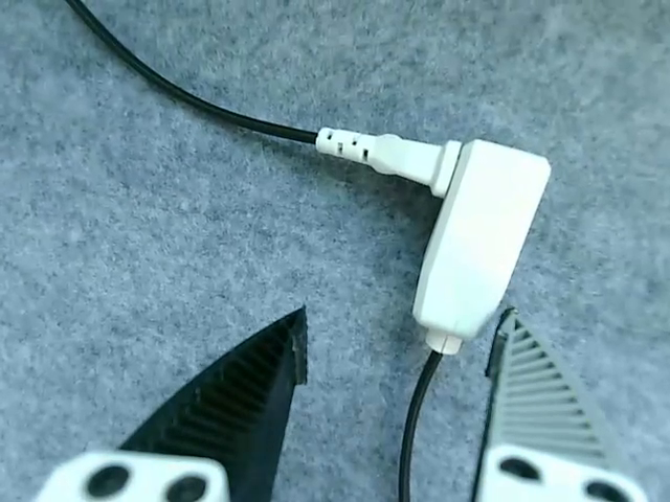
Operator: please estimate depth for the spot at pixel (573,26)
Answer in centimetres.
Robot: About 12.6 cm.
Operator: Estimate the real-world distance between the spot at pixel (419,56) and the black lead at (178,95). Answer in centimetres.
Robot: I get 7.3 cm.
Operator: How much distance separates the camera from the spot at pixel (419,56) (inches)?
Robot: 5.3 in or so.
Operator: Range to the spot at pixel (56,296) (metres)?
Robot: 0.164 m, roughly.
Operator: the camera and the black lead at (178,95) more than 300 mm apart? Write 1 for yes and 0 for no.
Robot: 0
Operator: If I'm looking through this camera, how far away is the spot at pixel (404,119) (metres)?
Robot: The spot at pixel (404,119) sits about 0.137 m away.
